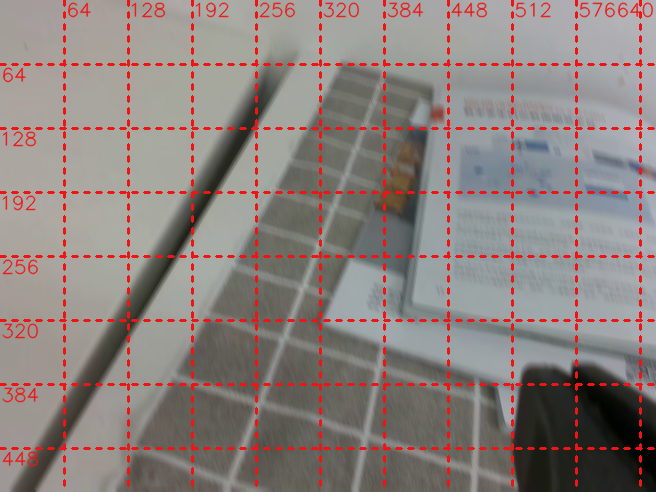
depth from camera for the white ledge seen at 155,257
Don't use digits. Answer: thirty-five centimetres
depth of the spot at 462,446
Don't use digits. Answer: twenty-eight centimetres
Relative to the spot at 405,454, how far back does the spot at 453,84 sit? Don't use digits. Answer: twenty-nine centimetres
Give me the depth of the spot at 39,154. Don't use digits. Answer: thirty-nine centimetres
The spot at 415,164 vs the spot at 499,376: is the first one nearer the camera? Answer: no
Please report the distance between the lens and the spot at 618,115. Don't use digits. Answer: fifty-two centimetres
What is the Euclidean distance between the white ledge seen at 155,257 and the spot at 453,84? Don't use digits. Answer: thirty-four centimetres
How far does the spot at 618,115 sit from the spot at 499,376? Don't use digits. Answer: thirty-two centimetres
